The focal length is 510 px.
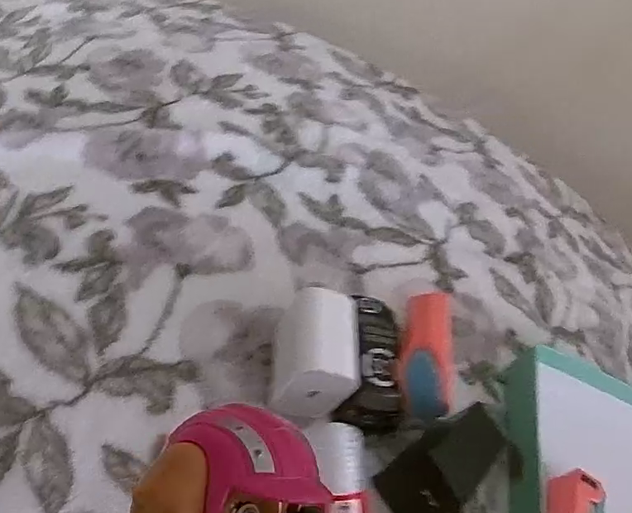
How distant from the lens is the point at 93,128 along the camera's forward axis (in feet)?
0.937

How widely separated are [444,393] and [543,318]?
0.171 m

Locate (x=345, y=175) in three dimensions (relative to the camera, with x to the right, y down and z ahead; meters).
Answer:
(0.021, -0.055, 0.345)

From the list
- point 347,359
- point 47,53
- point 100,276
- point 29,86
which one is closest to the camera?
point 347,359

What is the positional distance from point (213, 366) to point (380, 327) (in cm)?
8.2

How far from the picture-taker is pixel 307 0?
505 mm

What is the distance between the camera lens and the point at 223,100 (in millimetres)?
364

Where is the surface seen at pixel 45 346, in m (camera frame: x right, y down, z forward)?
(-0.117, 0.035, 0.196)

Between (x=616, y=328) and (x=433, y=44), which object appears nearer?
(x=616, y=328)

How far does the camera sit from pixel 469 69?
51.0 centimetres

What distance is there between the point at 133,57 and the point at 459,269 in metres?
0.292

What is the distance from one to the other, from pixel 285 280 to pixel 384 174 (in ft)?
0.457

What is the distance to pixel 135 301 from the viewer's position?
0.748 feet

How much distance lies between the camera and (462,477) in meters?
0.188

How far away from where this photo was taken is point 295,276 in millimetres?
274

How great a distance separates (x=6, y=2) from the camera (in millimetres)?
397

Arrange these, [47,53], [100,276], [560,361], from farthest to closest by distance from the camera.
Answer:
[47,53]
[560,361]
[100,276]

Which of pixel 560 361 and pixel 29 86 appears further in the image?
pixel 29 86

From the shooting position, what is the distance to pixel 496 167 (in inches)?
17.99

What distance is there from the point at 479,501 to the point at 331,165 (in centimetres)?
23.0

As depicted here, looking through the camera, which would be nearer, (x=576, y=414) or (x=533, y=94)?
(x=576, y=414)

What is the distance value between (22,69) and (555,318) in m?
0.433

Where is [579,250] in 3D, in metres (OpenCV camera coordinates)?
(0.246, -0.020, 0.433)
